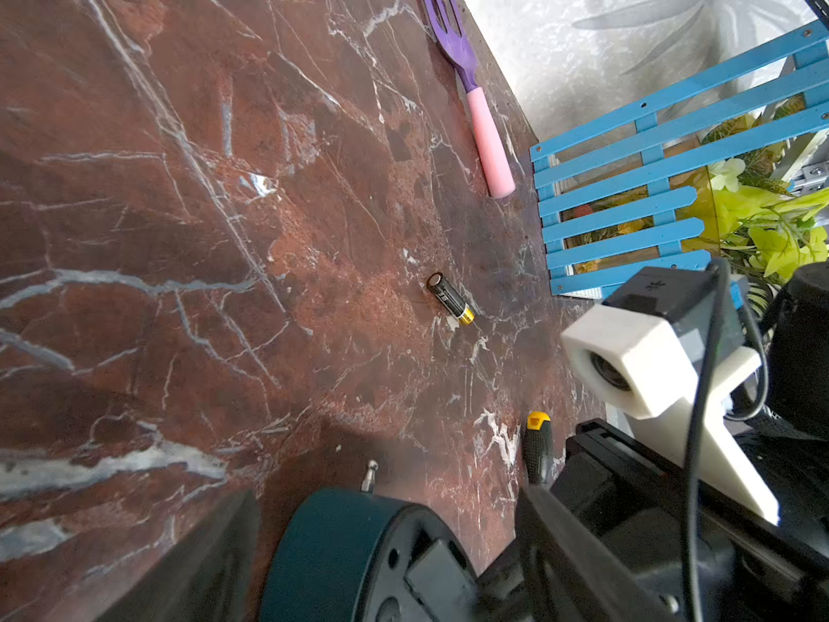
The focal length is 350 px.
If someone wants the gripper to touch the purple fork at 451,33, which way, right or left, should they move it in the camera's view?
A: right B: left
A
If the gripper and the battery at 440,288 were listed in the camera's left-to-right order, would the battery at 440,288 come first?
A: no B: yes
A
